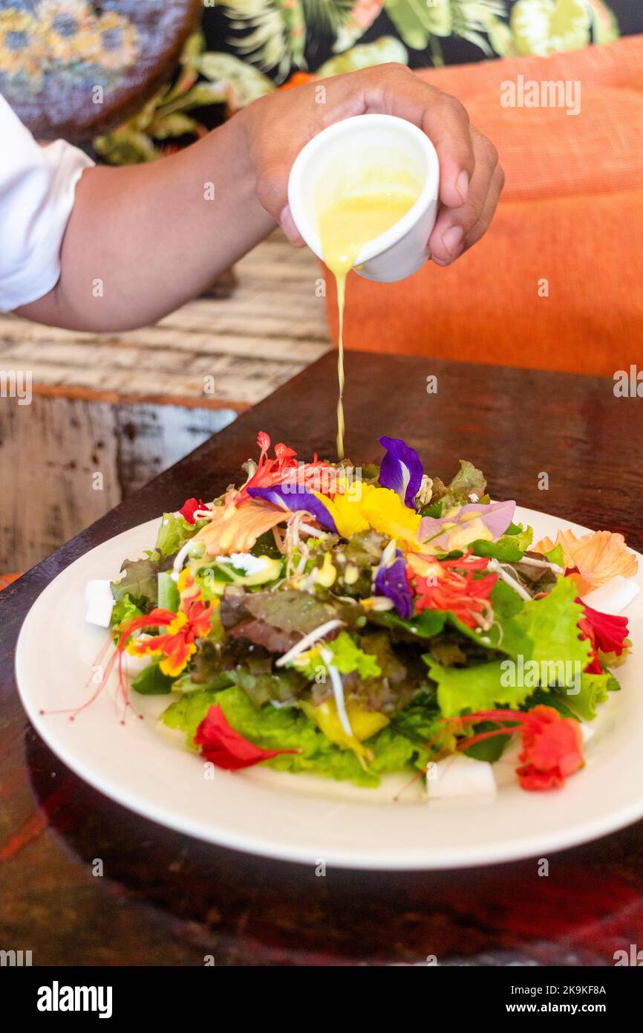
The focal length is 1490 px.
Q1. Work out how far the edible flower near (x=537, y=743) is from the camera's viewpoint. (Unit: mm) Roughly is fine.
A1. The estimated depth of the edible flower near (x=537, y=743) from the camera is 523 mm.

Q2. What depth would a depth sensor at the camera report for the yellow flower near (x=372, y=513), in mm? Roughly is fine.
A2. Relative to the camera, the yellow flower near (x=372, y=513) sits at a depth of 604 mm.

